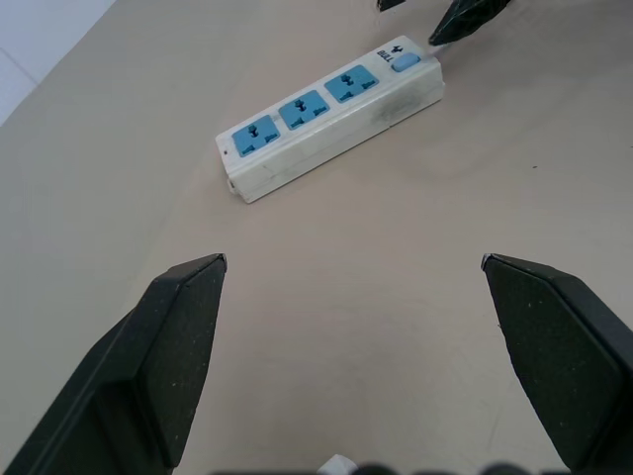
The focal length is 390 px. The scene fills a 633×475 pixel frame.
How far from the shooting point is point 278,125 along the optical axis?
0.31m

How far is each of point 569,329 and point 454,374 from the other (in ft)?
0.45

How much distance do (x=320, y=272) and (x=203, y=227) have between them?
0.12 meters

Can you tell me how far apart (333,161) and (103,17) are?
653 millimetres

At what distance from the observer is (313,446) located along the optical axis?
0.20 metres

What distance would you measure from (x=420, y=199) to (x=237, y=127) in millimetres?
159

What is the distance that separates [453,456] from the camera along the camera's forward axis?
0.578 ft

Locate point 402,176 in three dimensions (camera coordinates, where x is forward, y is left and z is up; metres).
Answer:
(0.283, -0.062, 0.045)

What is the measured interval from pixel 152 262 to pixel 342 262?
16.0 cm

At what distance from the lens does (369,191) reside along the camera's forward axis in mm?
285

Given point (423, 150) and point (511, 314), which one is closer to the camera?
point (511, 314)

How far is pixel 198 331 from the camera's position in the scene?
0.08m

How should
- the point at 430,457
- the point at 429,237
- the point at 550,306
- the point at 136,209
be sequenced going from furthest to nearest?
the point at 136,209
the point at 429,237
the point at 430,457
the point at 550,306

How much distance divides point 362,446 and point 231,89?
0.37 m

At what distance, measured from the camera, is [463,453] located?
0.574ft

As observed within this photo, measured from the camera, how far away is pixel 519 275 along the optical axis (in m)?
0.08

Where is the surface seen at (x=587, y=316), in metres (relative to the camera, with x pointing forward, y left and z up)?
(0.065, -0.046, -0.013)

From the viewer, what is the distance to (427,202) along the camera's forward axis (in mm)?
264

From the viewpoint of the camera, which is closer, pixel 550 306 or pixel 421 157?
pixel 550 306

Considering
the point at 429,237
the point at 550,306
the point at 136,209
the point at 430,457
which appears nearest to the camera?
the point at 550,306

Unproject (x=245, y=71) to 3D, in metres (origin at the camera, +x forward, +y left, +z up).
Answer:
(0.431, 0.079, 0.186)

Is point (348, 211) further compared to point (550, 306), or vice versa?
point (348, 211)

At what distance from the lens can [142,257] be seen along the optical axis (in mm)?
322
